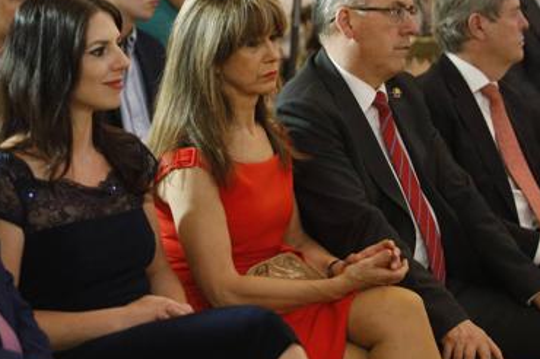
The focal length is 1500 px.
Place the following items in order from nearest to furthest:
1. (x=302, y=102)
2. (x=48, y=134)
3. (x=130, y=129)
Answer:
(x=48, y=134), (x=302, y=102), (x=130, y=129)

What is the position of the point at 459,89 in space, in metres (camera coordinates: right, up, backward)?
(0.46, 0.22, -3.68)

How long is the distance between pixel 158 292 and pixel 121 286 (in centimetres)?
11

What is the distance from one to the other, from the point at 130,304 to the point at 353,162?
74 centimetres

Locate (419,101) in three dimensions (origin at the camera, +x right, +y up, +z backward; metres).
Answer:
(0.34, 0.18, -3.47)

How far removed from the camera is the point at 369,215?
10.3 feet

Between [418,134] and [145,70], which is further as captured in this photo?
[145,70]

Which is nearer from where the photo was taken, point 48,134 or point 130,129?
point 48,134

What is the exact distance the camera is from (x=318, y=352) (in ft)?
9.55

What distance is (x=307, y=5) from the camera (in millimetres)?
5955

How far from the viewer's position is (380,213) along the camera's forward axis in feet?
10.4

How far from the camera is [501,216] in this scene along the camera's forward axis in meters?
3.65

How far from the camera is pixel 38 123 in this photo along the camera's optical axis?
8.96 ft

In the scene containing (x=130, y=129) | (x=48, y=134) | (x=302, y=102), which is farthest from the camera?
(x=130, y=129)

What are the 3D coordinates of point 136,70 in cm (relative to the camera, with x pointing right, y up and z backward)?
(-36, 29, -402)

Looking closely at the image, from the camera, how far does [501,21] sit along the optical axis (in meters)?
3.73

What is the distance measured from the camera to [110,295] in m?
2.73

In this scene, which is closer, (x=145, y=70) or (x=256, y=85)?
(x=256, y=85)

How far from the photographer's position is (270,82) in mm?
3025

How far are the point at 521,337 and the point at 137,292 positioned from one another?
98 centimetres

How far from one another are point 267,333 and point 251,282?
34 centimetres

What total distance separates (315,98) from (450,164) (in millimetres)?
424

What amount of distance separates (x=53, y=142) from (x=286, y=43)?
3280 mm
